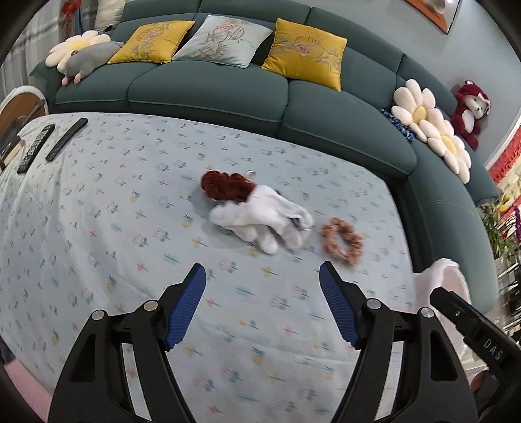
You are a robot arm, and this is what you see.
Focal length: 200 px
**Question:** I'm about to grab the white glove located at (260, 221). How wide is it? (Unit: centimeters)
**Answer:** 7.6 centimeters

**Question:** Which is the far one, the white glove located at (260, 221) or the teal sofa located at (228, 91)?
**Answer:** the teal sofa

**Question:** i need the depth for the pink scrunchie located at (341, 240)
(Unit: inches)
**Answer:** 11.8 inches

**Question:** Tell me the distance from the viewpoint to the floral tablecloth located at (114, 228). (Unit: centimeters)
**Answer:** 22.4 centimeters

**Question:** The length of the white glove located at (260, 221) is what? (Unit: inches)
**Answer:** 6.7 inches

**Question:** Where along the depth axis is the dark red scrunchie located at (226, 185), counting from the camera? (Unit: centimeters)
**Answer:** 26.1 centimeters

